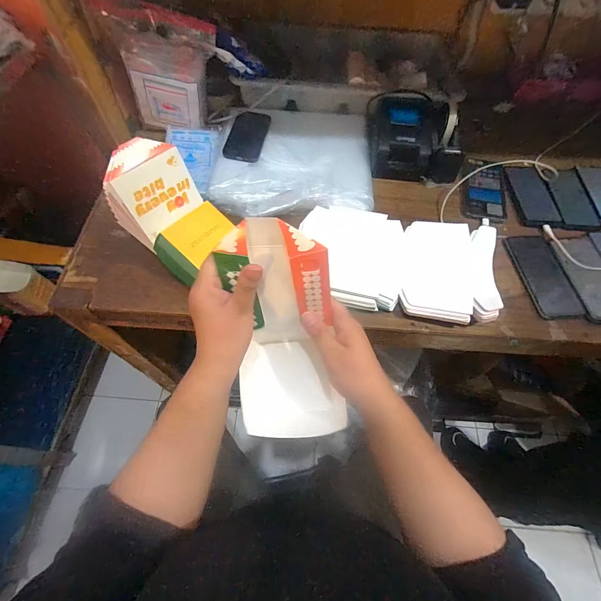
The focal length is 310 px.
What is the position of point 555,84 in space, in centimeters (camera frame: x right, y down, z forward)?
(55.3, -46.7, 67.2)

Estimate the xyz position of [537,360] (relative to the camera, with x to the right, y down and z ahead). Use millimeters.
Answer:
(629, 159, 824)

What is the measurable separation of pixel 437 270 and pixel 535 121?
1.765 ft

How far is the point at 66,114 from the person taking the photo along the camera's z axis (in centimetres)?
86.6

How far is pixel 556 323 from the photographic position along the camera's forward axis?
0.484m

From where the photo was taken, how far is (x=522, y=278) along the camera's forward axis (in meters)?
0.515

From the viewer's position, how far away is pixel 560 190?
595 mm

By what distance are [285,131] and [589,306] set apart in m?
0.635

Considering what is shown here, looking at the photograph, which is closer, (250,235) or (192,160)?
(250,235)

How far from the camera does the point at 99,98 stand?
53.2 cm

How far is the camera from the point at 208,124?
24.98 inches

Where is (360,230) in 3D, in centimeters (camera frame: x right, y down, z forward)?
(10.6, -12.3, 54.4)

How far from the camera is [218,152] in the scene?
2.006 feet

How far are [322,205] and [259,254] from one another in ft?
1.034

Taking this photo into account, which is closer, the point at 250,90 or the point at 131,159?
the point at 131,159

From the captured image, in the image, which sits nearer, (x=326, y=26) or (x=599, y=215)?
(x=599, y=215)

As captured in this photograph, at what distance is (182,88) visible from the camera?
22.04 inches

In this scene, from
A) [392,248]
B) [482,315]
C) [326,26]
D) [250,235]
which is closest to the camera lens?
[250,235]

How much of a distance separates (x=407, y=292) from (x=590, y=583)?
1.149m

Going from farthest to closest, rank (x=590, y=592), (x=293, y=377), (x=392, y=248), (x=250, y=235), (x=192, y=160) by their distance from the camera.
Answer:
(x=590, y=592) → (x=192, y=160) → (x=392, y=248) → (x=293, y=377) → (x=250, y=235)

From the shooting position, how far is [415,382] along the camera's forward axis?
882 millimetres

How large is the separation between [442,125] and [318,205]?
0.296 metres

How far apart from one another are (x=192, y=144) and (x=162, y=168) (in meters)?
0.213
